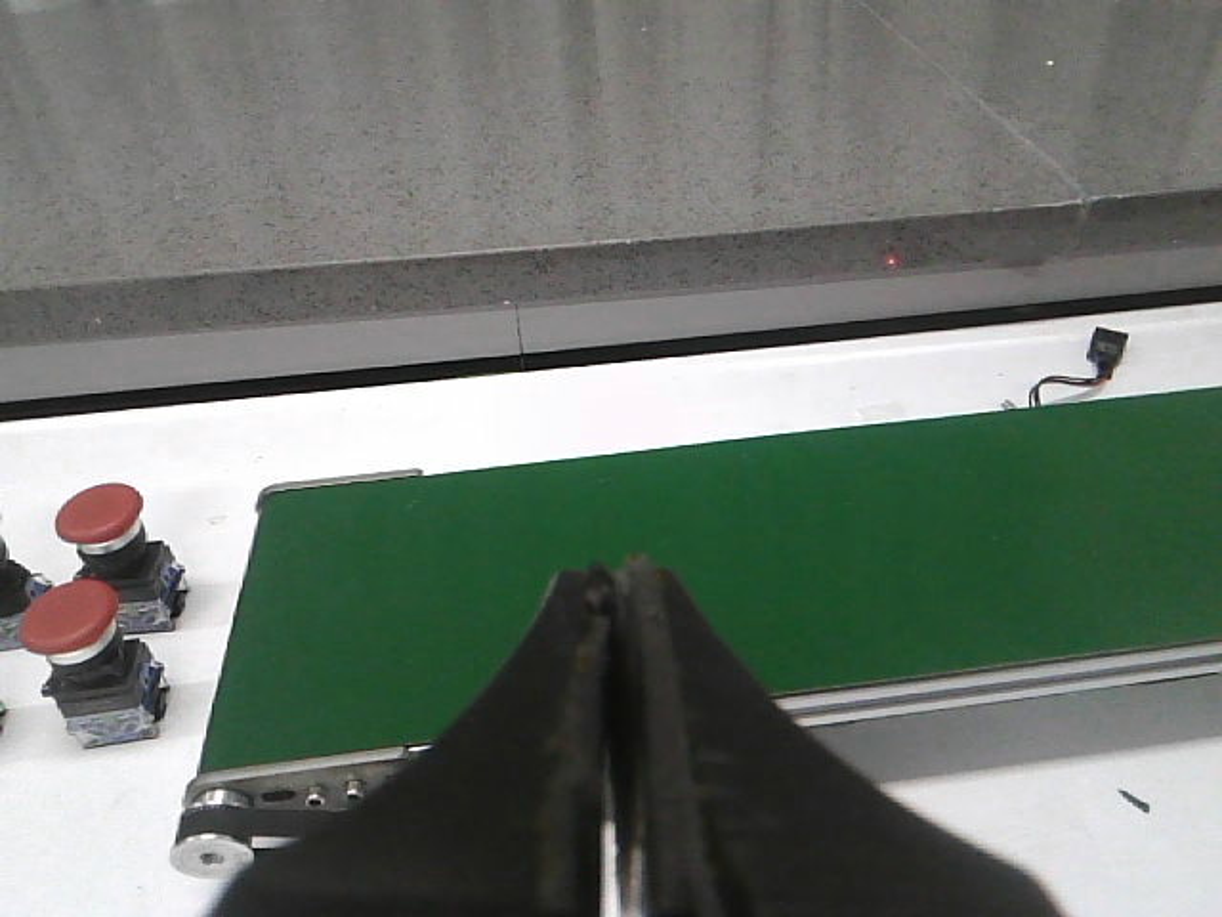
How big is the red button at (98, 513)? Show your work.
Physical span ≈ 3.6 cm
Edges: (60, 513), (138, 513)
Span in pixels = 138 - 60 = 78 px
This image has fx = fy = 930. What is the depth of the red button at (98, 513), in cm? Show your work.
Distance from the camera = focal length · physical span / span in pixels = 930 · 3.6 / 78 = 42.9 cm
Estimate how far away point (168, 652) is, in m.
0.470
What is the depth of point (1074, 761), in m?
0.406
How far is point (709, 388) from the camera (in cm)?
62.2
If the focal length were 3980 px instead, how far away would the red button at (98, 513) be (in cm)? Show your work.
Distance from the camera = focal length · physical span / span in pixels = 3980 · 3.6 / 78 = 183.7 cm
